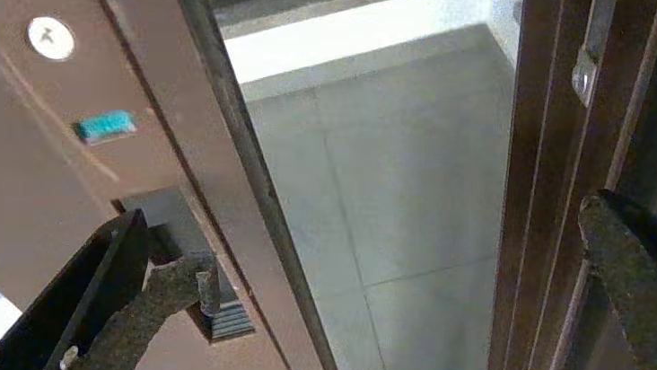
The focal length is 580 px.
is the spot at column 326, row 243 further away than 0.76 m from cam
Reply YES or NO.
YES.
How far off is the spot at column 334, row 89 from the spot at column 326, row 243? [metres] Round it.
0.5 m.
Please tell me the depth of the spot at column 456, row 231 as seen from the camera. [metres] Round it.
1.4 m.
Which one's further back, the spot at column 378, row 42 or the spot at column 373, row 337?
The spot at column 378, row 42.
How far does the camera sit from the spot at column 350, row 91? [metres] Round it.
1.7 m.
